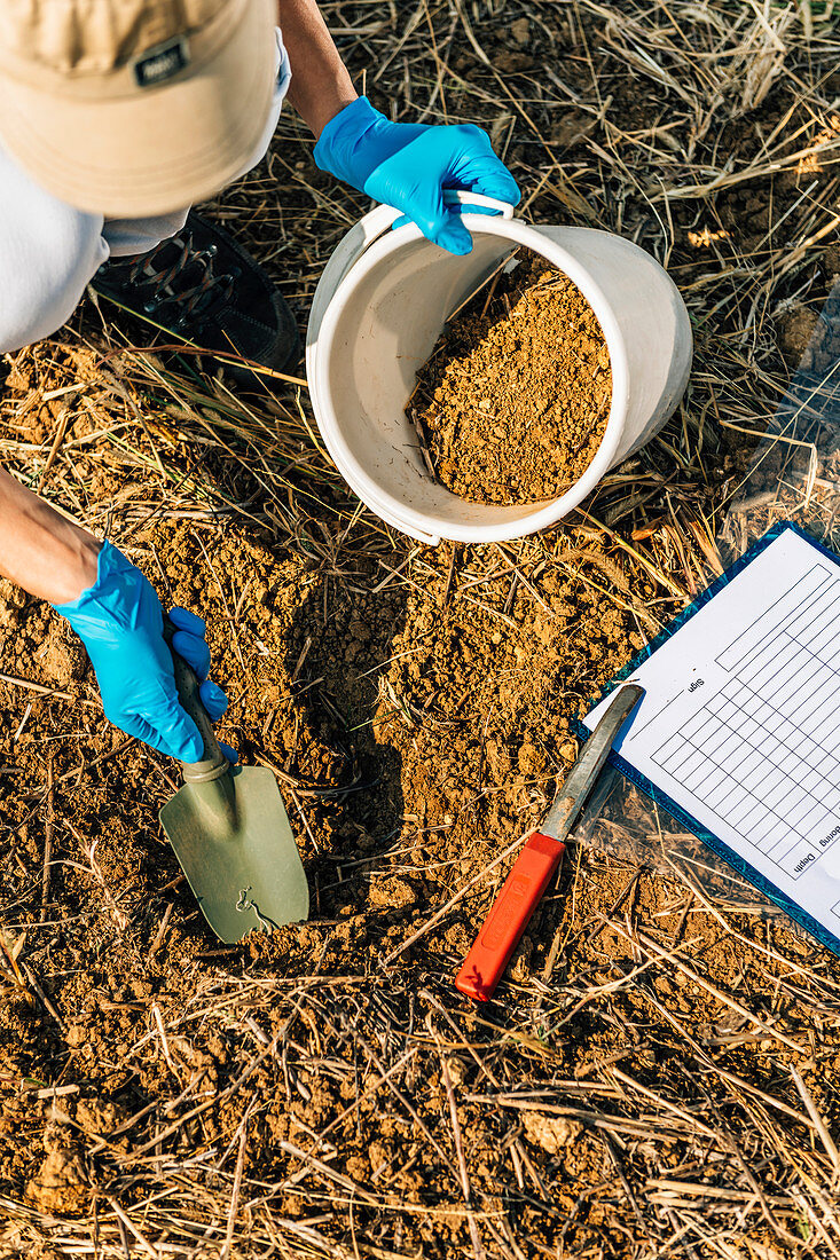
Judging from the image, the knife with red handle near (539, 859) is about 24 centimeters long.
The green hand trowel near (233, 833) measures 8 centimeters across.
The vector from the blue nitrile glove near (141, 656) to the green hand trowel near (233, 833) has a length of 15 centimeters.
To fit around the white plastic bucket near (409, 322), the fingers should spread 24 centimeters.
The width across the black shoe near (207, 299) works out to 9 centimeters.
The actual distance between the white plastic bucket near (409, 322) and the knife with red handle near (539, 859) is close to 40 centimeters.
